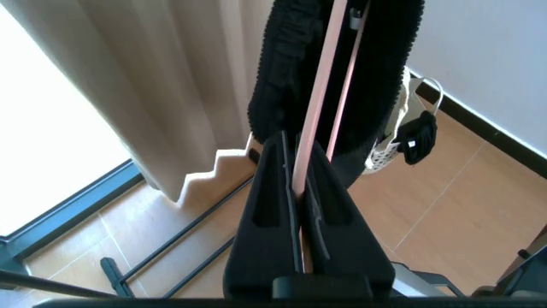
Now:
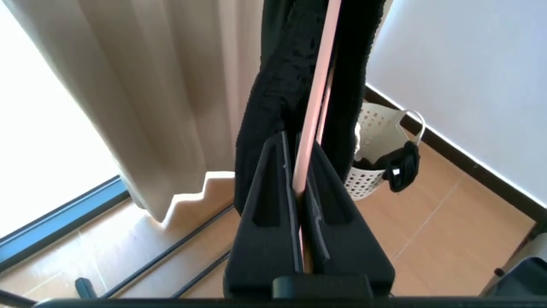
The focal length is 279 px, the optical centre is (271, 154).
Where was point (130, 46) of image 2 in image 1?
[127, 28]
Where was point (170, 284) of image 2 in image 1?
[188, 262]
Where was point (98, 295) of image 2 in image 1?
[123, 273]
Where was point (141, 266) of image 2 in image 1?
[160, 245]
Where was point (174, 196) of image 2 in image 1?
[187, 175]
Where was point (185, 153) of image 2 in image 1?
[194, 134]
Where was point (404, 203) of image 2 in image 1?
[420, 175]
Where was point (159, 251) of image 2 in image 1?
[176, 230]
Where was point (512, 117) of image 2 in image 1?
[541, 79]
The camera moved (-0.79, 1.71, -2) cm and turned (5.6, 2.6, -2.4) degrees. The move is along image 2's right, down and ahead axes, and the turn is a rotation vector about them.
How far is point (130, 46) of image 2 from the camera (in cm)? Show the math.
In image 1: (127, 28)
Lens distortion: small
Corrected for the turn = (127, 28) rotated by (-5.6, -2.6, 2.4) degrees = (122, 51)
Shift in x = 122 − 130 = -8 px, too small to triangulate
Depth ≈ 65.4 cm
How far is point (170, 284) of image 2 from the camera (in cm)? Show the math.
In image 1: (188, 262)
Lens distortion: small
Corrected for the turn = (188, 262) rotated by (-5.6, -2.6, 2.4) degrees = (165, 293)
Shift in y = 293 − 284 = 9 px, too small to triangulate
Depth ≈ 105.7 cm
